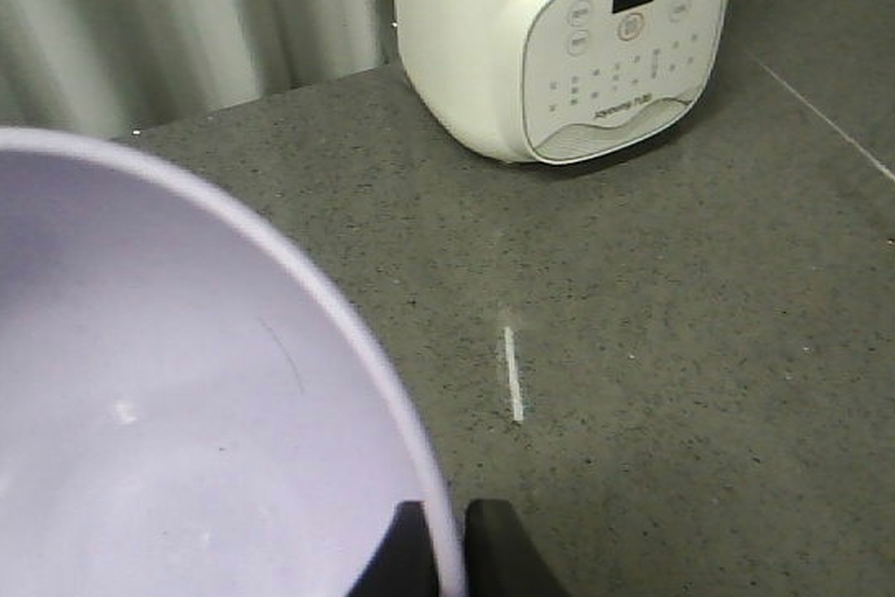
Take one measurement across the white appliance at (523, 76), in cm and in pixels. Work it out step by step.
True span ~ 22.1 cm
Edges: (407, 76), (709, 76)
Apparent span = 709 - 407 = 302 px
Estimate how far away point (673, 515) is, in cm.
42.9
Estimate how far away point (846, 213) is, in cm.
55.8
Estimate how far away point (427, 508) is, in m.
0.111
